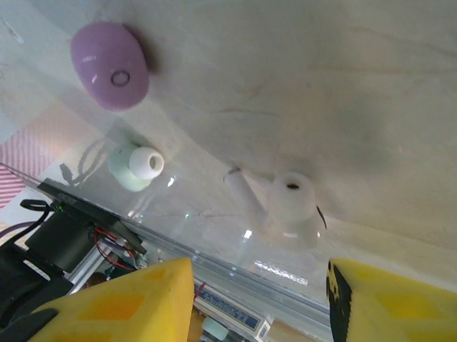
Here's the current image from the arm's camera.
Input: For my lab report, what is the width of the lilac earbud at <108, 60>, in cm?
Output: 1.6 cm.
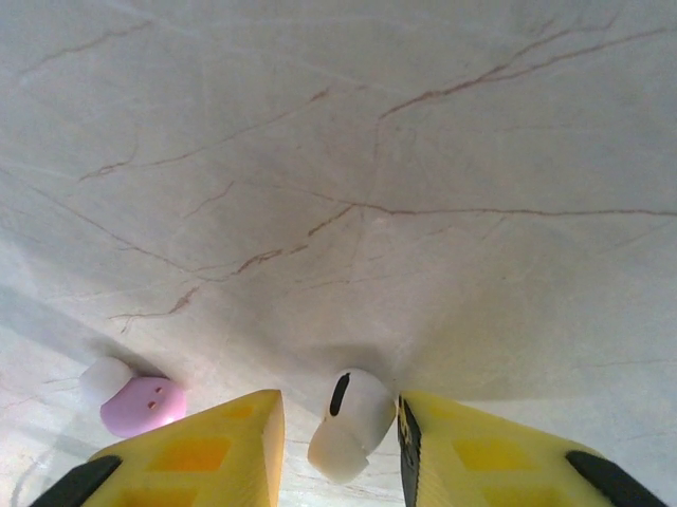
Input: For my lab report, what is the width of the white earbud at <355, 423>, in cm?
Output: 1.4 cm.
